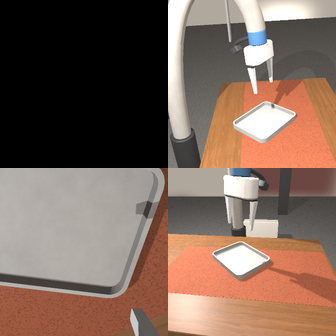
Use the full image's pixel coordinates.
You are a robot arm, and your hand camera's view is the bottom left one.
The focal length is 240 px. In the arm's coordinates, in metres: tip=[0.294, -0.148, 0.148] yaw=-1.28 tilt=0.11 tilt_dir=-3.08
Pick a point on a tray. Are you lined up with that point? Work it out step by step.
Tray: pixel (53, 222)
Going straight down, the gripper lands at: (59, 223)
Gap right in the image ≈ -0.007 m
Gap up in the image ≈ 0.002 m
Image right, in the arm's axes = (cos(yaw), sin(yaw)) = (cos(-1.28), sin(-1.28)) = (0.287, -0.958)
Image up, in the arm's axes = (-sin(yaw), cos(yaw)) = (0.958, 0.287)
Move = gap right · image right + gap up · image up = -0.007 · (0.287, -0.958) + 0.002 · (0.958, 0.287) = (0.000, 0.007) m
Goal = tip + move = (0.294, -0.148) + (0.000, 0.007) = (0.294, -0.141) m
Length of the move = √(0.000² + 0.007²) = 0.007 m
Lined up (within 0.02 m)? 0.007 < 0.02, so yes
